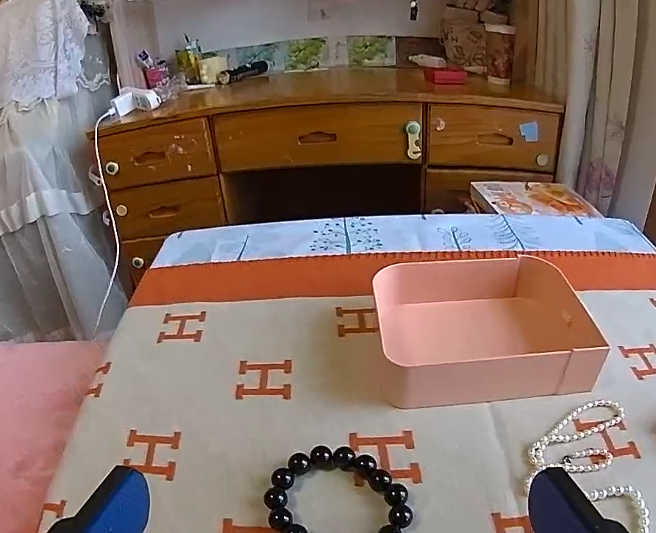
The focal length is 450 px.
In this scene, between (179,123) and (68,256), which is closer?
(179,123)

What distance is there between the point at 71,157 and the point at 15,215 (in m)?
0.22

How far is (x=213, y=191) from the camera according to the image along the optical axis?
44.28 inches

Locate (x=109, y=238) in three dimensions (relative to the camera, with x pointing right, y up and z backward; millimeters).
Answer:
(-653, 104, -1250)

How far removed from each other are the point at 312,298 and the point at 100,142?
893 millimetres

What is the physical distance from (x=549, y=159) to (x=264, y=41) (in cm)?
97.5

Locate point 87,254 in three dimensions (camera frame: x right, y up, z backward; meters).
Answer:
(-0.686, 0.059, -1.169)

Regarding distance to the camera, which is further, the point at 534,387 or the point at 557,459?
the point at 534,387

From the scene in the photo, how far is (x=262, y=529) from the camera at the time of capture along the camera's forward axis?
248mm

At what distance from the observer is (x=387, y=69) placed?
132.6 cm

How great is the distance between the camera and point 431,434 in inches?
11.91

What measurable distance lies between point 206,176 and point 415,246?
0.74 meters

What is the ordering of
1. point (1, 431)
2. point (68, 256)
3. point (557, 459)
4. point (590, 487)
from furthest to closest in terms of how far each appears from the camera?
point (68, 256) > point (1, 431) > point (557, 459) > point (590, 487)

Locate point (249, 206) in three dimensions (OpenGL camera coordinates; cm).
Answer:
(-22.3, 17.4, -128.1)

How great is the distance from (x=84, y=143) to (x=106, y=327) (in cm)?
55.7

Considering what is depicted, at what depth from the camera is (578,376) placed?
30.9cm

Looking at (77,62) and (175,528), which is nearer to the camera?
(175,528)

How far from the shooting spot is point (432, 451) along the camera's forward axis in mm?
289

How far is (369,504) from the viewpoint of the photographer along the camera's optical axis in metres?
0.26

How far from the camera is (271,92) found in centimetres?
109.0

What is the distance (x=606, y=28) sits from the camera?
0.79 m

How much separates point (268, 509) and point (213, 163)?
952mm

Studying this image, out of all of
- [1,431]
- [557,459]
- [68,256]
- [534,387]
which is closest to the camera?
[557,459]
